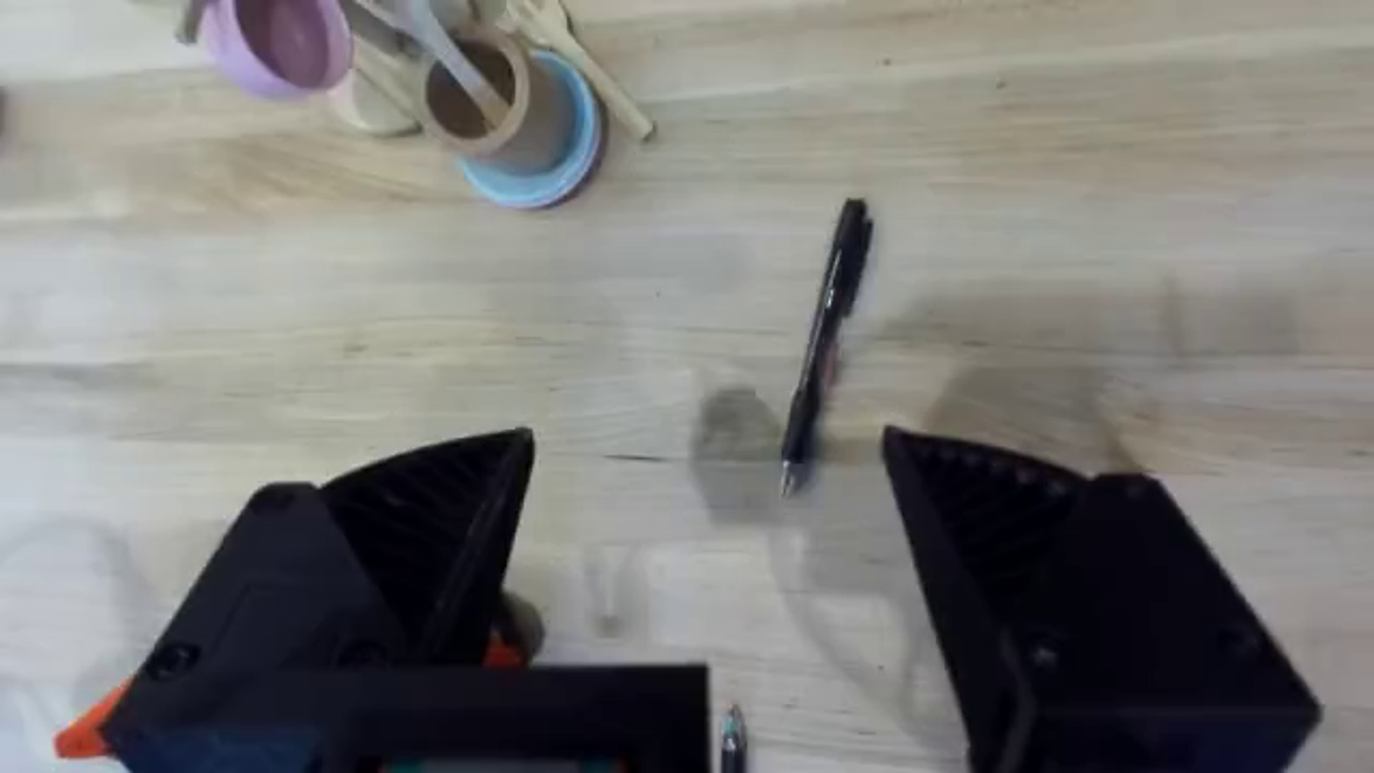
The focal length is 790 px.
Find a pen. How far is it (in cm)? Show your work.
Pixel: (851, 239)
Opposite edges: (787, 495), (862, 200)
Size in the image = sqrt((862 - 787)**2 + (495 - 200)**2) = 304 px
Real size ~ 14.4 cm
Distance from the camera = focal length * real size / size in the image = 790 * 14.4 / 304 = 37.4 cm
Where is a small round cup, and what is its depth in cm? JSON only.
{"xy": [280, 41], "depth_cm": 34.0}
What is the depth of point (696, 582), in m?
0.386
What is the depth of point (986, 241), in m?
0.362
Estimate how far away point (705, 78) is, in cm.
39.9
